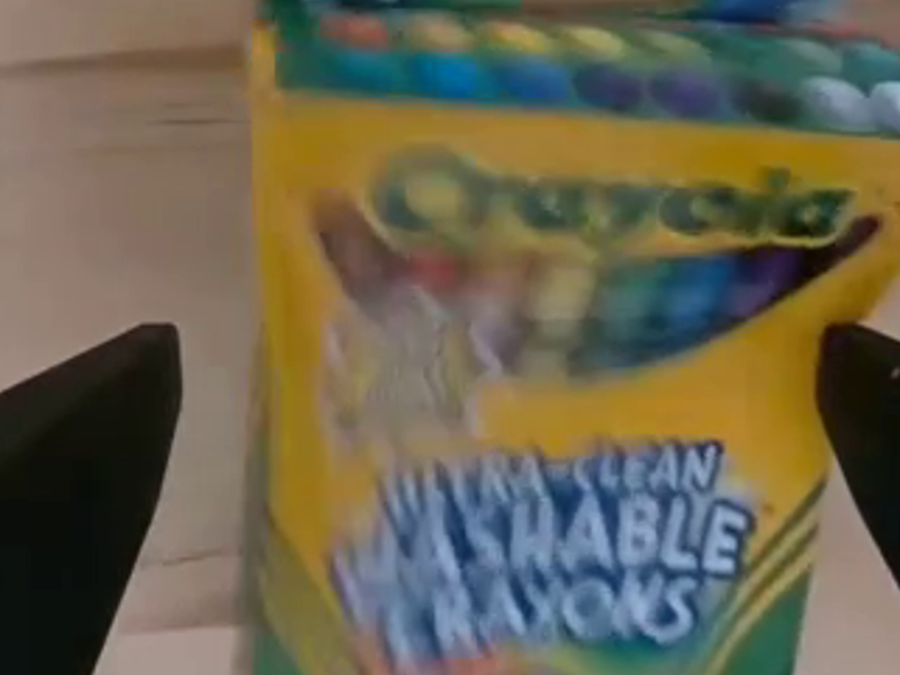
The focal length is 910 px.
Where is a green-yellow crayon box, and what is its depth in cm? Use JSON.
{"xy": [587, 368], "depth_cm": 10.7}
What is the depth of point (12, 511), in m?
0.069
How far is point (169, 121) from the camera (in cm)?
12.6
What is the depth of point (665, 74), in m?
0.100
